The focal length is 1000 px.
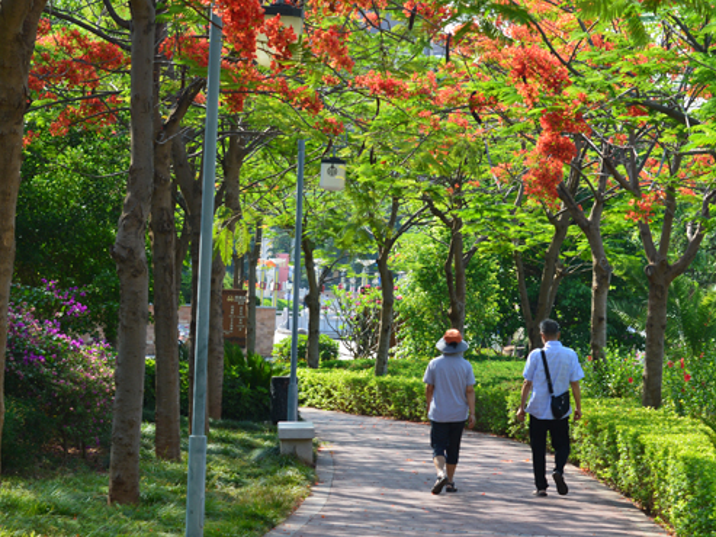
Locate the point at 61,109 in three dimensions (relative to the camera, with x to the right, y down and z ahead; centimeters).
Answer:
(-419, -226, 1440)

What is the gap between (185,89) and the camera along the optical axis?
11802 millimetres

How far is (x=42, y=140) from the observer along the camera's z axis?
1622cm

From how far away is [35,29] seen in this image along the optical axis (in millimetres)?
6944

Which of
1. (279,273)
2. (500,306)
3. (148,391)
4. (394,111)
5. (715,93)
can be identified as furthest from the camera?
(279,273)

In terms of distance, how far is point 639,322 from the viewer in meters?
27.0

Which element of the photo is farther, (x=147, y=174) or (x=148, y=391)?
(x=148, y=391)

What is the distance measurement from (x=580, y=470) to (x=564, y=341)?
1971 centimetres

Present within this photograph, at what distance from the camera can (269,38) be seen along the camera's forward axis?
8.91 meters

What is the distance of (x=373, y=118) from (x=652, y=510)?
24.8 feet

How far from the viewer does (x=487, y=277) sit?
32.3m

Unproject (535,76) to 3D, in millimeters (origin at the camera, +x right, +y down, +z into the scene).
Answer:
(2154, -2342, 11955)

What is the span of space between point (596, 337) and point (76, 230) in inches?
368

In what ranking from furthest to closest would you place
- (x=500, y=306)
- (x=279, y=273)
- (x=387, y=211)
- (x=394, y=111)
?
(x=279, y=273) → (x=500, y=306) → (x=387, y=211) → (x=394, y=111)

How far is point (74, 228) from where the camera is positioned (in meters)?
18.2

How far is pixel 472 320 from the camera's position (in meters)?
32.2

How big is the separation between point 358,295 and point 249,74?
2651 cm

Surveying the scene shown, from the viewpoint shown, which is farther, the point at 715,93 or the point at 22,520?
the point at 715,93

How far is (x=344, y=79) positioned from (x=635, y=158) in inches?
180

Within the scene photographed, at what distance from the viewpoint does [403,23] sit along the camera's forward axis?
14.6 meters

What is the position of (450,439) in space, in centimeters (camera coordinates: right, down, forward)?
(105, 191, 1125)

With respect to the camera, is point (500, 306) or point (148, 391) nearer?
point (148, 391)

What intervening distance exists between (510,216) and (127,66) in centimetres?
758
